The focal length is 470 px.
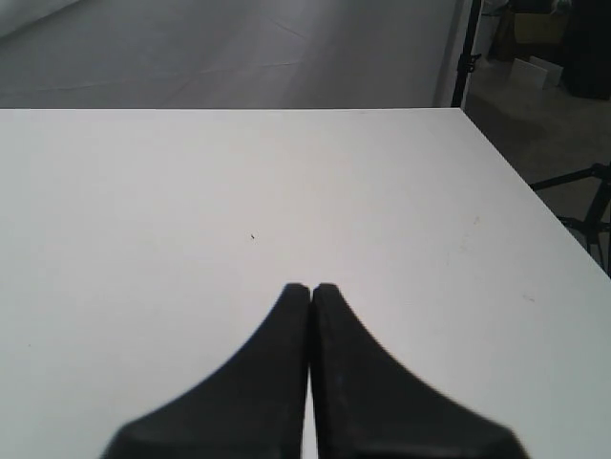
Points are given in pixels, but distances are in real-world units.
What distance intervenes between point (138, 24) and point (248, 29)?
0.688 feet

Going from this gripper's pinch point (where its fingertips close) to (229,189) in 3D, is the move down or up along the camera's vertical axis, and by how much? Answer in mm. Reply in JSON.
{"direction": "up", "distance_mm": 55}

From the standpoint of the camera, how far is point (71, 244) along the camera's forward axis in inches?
15.54

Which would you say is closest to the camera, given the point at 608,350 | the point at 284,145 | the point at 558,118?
the point at 608,350

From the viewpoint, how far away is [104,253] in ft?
1.273

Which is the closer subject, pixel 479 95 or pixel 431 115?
pixel 431 115

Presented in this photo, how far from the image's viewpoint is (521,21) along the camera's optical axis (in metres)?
2.774

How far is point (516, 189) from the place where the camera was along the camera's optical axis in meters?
0.505

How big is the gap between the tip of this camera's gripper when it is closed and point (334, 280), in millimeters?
243

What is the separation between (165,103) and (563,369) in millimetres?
895

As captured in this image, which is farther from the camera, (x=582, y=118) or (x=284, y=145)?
(x=582, y=118)

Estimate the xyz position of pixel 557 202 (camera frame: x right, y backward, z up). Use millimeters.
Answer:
(902, -1695, 30)

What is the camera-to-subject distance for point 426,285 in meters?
0.379

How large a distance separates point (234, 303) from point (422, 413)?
30.0 centimetres

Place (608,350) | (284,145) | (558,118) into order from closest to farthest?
1. (608,350)
2. (284,145)
3. (558,118)

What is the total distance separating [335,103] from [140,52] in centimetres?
41.3

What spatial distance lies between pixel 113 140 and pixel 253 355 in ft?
1.689

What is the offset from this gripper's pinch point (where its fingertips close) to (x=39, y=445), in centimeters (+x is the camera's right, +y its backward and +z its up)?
(-14.7, -14.0, -9.5)

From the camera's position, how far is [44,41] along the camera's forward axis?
90.7 cm

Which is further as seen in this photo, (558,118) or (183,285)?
(558,118)

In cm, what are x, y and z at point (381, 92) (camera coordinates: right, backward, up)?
(16.8, -102.8, 25.8)

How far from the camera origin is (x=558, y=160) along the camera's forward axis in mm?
2013

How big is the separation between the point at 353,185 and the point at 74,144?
0.310 m

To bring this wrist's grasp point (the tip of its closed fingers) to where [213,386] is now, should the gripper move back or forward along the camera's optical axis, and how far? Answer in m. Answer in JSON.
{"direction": "back", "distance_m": 0.051}

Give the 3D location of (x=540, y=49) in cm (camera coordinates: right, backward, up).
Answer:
(139.9, -281.1, 95.3)

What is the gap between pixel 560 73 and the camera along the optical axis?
104.50 inches

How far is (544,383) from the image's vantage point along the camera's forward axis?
310 millimetres
